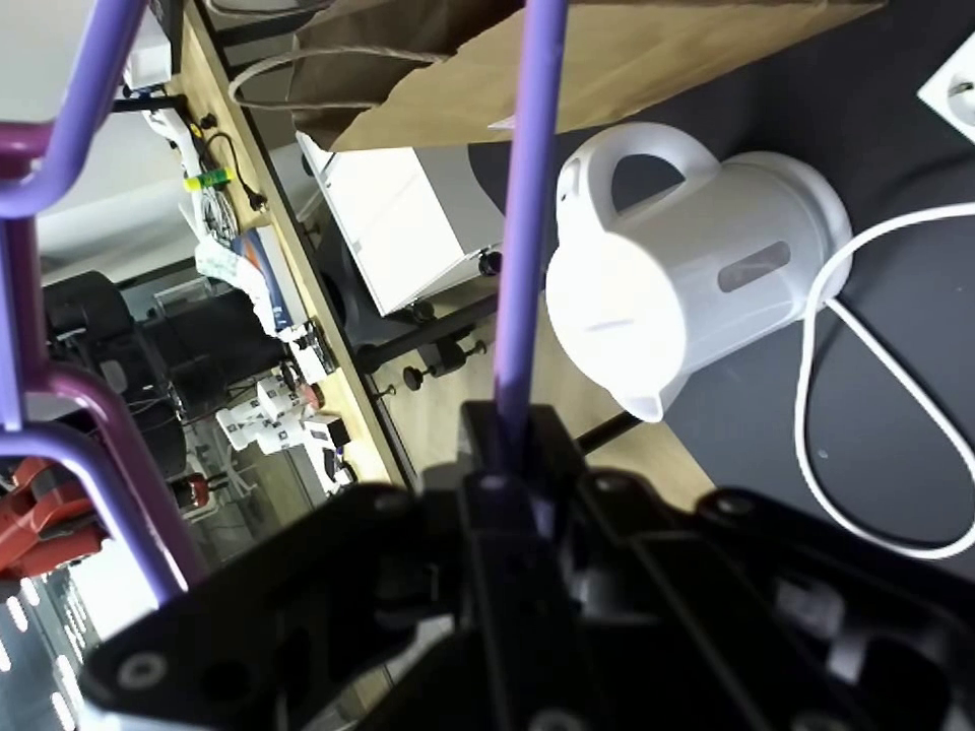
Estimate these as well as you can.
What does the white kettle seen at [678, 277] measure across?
The white kettle seen at [678, 277] measures 8.1 in across.
